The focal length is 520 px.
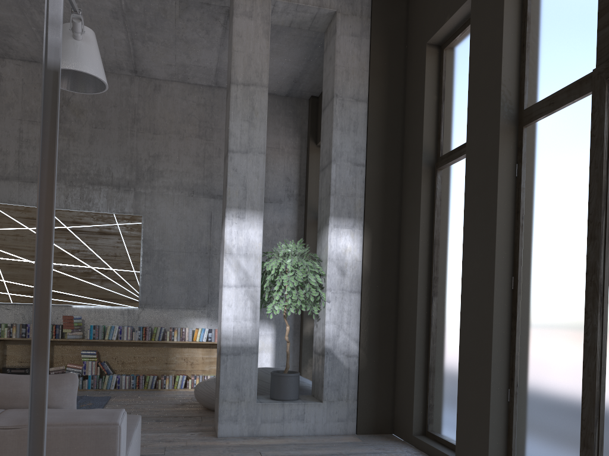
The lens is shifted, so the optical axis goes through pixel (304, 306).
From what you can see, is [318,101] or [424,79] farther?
[318,101]

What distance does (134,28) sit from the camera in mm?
7081

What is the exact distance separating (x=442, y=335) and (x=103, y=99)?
667cm

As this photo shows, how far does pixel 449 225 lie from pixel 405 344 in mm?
1379

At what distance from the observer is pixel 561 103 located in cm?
376

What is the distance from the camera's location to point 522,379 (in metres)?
4.11

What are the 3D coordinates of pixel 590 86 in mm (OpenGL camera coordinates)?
(1915, 1477, -3495)

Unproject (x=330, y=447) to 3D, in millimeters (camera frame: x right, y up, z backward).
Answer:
(268, -1437, -5286)

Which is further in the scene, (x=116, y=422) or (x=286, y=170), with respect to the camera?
(x=286, y=170)

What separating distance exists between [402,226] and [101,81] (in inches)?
135

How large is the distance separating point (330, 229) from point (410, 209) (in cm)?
91

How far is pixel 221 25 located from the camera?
22.7 feet

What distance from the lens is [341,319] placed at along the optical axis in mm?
5846

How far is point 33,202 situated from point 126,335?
2.54m

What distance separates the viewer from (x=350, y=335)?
19.3ft

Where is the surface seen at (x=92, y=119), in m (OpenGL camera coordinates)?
(-3.42, 3.02, -8.40)

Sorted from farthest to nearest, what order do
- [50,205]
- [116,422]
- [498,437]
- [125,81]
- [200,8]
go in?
[125,81], [200,8], [498,437], [116,422], [50,205]

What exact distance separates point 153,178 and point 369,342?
16.1 feet

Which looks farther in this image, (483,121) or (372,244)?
(372,244)

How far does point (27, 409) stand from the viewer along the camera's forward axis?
285cm

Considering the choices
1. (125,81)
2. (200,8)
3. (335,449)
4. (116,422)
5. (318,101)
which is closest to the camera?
(116,422)

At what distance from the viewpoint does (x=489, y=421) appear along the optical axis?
418 cm

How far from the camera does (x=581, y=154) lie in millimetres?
3595
